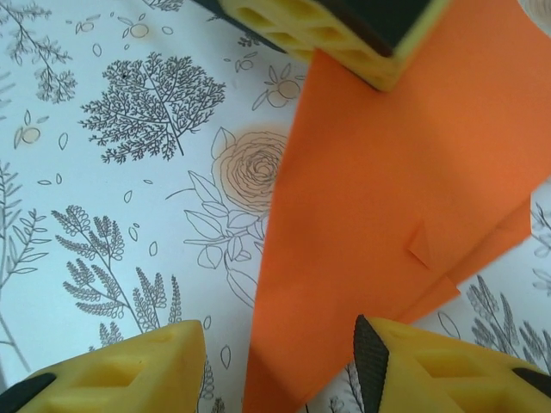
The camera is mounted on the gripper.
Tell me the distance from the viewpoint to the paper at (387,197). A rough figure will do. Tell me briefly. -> Measured from the camera, the paper at (387,197) is 117 mm away.
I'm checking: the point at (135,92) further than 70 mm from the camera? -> yes
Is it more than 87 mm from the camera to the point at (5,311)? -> yes
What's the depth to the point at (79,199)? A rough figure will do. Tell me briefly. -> The point at (79,199) is at a depth of 134 mm.
